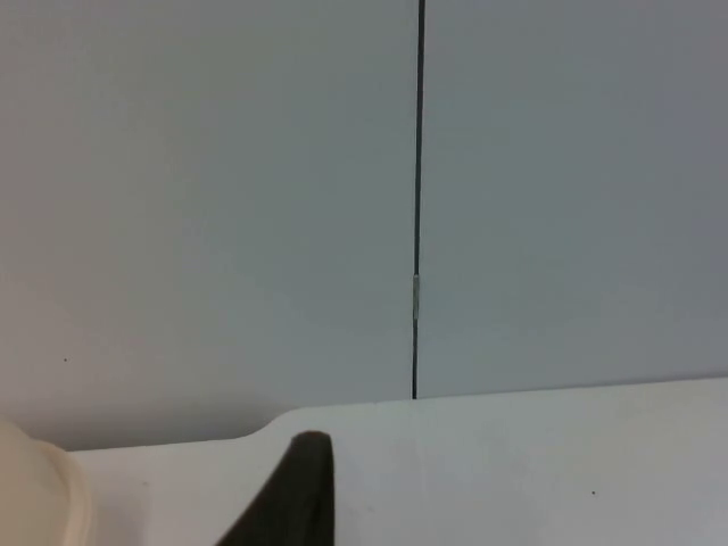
- Is the grey partition wall at pixel 228,193 less than 74 cm from the camera?
A. Yes
B. No
- A
- distance from camera to the point at 185,284?
A. 54.0 cm
B. 38.6 cm
- A
- Give the depth of the point at 328,257 relative to the camera.
A. 107.3 cm
B. 53.4 cm
C. 26.5 cm
- B
